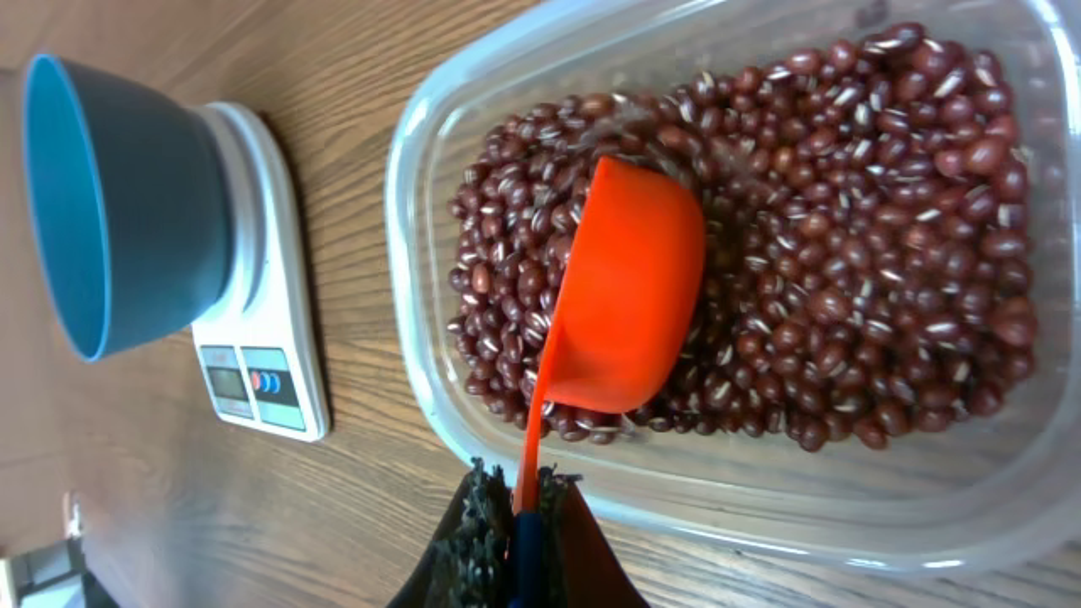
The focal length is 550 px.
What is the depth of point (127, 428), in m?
0.66
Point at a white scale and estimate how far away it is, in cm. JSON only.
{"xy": [254, 331], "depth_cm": 34.9}
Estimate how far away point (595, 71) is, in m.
0.14
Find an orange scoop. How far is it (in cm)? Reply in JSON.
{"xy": [632, 277], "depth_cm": 11.6}
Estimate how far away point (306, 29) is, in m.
0.31
